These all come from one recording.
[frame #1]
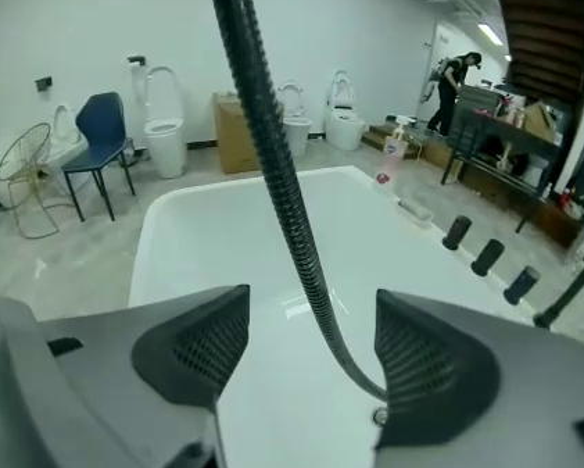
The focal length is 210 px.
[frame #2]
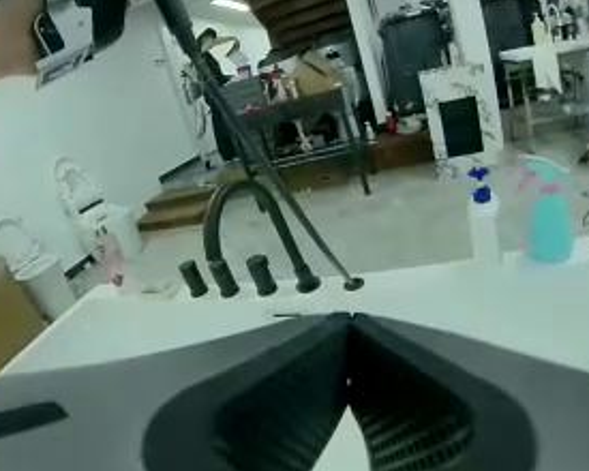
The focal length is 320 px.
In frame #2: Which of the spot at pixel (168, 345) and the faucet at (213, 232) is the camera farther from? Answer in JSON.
{"result": "spot at pixel (168, 345)"}
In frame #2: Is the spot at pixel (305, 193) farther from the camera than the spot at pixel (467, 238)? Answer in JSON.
{"result": true}
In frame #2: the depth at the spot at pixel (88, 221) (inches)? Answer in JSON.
{"result_in": 106.8}
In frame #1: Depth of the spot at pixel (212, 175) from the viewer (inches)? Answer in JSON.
{"result_in": 72.1}
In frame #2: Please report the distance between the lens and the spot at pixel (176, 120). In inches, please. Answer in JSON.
{"result_in": 162.9}
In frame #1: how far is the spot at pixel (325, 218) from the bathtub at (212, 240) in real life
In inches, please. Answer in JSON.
{"result_in": 14.7}
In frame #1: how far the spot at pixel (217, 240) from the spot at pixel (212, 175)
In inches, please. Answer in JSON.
{"result_in": 54.4}
